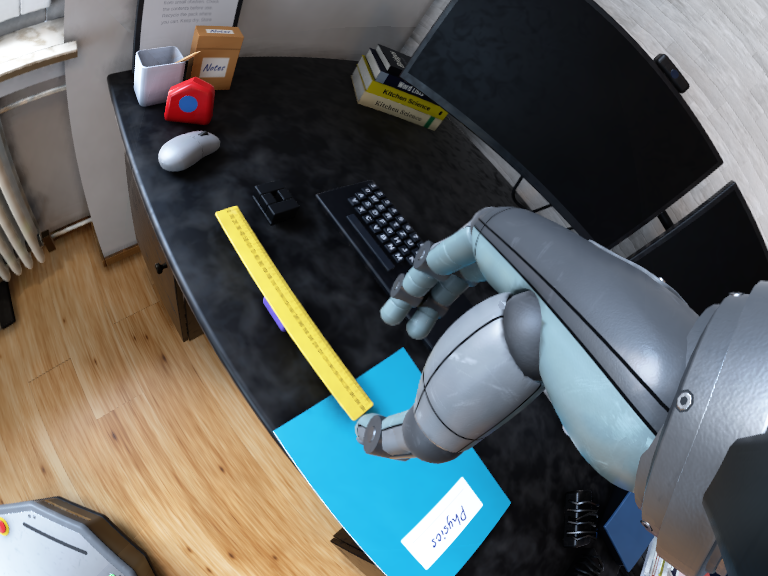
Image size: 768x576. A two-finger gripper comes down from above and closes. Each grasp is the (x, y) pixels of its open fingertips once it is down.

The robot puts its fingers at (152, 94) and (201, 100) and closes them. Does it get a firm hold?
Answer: No

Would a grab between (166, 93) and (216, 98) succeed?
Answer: Yes

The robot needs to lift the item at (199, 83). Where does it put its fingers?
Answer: [[166, 93], [215, 100]]

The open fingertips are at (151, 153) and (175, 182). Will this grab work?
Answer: No

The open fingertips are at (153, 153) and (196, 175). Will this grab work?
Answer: Yes

